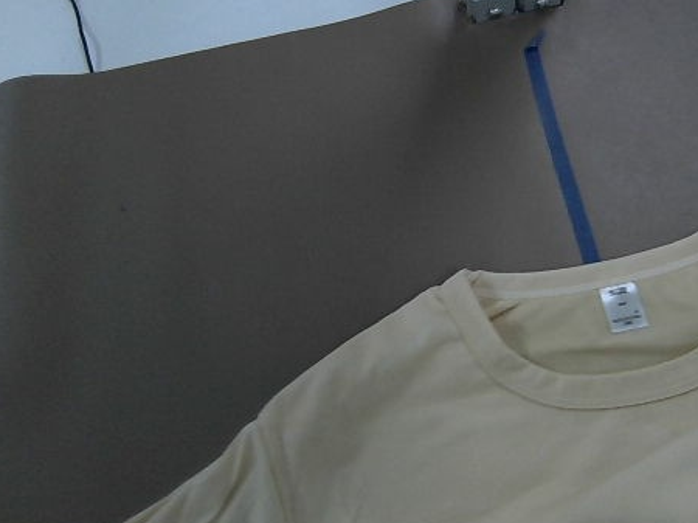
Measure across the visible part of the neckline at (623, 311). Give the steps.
True size ~ 8.0 cm
Endpoints: (611, 261), (646, 402)
Size in pixels = sqrt((646 - 611)**2 + (402 - 261)**2) = 145 px
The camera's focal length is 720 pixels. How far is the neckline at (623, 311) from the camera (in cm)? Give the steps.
Depth = focal length * true size / size in pixels = 720 * 8.0 / 145 = 39.7 cm
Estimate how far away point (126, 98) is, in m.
0.493
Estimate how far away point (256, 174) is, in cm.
45.7
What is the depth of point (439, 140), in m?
0.456
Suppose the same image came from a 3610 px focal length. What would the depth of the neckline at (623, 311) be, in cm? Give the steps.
Depth = focal length * true size / size in pixels = 3610 * 8.0 / 145 = 199.2 cm
